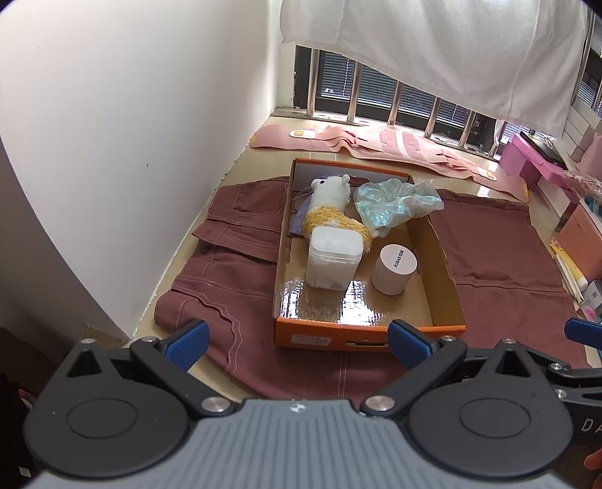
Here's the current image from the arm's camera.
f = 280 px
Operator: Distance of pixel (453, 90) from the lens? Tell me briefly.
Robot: Somewhere near 24.7 in.
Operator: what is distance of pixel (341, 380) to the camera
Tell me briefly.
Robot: Somewhere near 11.9 in.
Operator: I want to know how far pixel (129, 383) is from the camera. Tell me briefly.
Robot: I'd estimate 2.3 in.
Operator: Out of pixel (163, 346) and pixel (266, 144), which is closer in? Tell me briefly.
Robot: Pixel (163, 346) is nearer.
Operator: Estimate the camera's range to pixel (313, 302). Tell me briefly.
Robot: Around 14.6 in.
